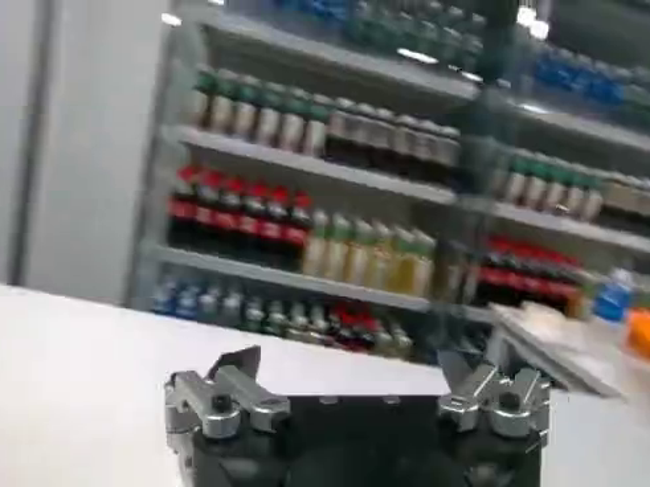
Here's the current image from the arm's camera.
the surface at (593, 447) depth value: 54.6 cm
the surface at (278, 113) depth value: 134.4 cm
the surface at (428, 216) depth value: 163.0 cm
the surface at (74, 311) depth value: 59.7 cm
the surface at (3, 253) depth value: 182.4 cm
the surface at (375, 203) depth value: 169.3 cm
